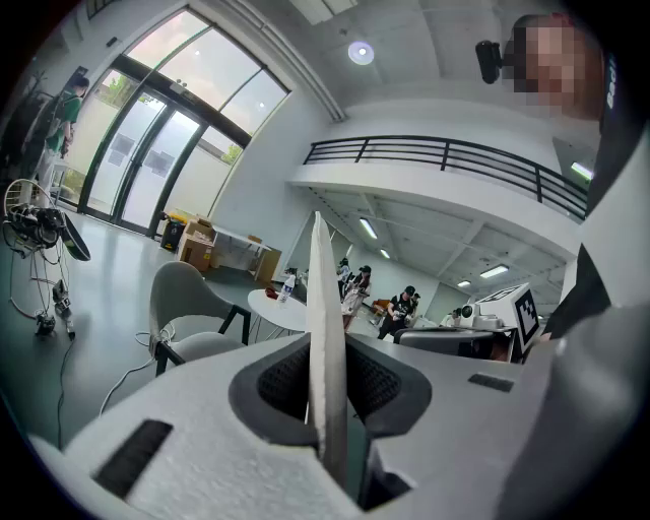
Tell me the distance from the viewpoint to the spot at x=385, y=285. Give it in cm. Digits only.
530.2
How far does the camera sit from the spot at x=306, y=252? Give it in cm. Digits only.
468.1
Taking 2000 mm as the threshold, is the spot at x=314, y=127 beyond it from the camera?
yes
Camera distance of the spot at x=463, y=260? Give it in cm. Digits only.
314.3
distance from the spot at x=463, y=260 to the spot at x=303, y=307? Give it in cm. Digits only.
423.4
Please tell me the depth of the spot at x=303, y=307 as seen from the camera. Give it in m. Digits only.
1.122
